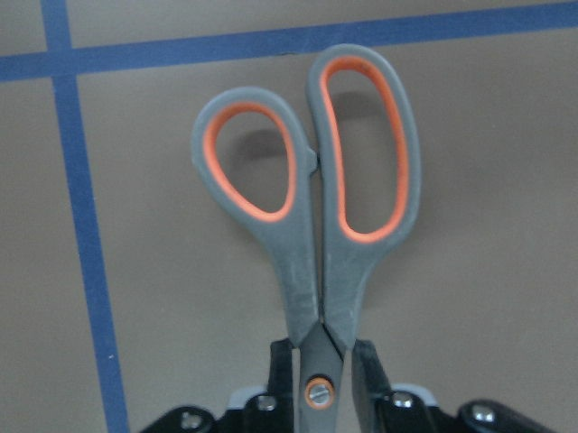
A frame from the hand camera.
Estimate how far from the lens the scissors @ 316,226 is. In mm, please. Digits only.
172
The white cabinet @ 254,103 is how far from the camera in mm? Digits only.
Not found
